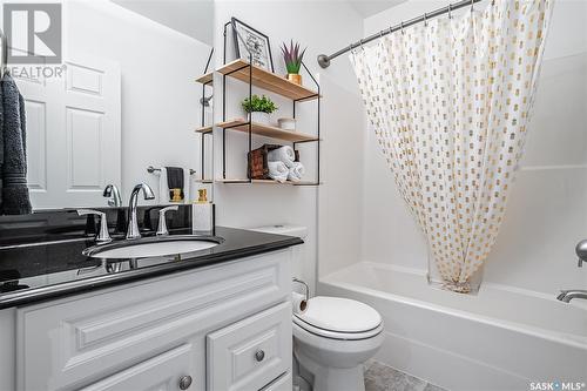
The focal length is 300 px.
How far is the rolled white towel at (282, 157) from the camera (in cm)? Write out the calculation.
Edge pixels: (266, 156), (295, 156)
Actual size: about 14.7 cm
Size in the image = 295 - 266 = 29 px
Distance = focal length * actual size / size in the image = 300 * 14.7 / 29 = 152.1 cm
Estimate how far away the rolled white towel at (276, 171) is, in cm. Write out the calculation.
Edge pixels: (278, 160), (278, 182)
Actual size: about 10.9 cm
Size in the image = 182 - 160 = 22 px
Distance = focal length * actual size / size in the image = 300 * 10.9 / 22 = 148.6 cm
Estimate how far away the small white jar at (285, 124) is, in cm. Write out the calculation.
Edge pixels: (277, 123), (295, 124)
Actual size: about 9.8 cm
Size in the image = sqrt((295 - 277)^2 + (124 - 123)^2) = 18 px
Distance = focal length * actual size / size in the image = 300 * 9.8 / 18 = 163.3 cm
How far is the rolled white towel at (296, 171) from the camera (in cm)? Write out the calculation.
Edge pixels: (295, 161), (295, 181)
Actual size: about 10.9 cm
Size in the image = 181 - 161 = 20 px
Distance = focal length * actual size / size in the image = 300 * 10.9 / 20 = 163.5 cm
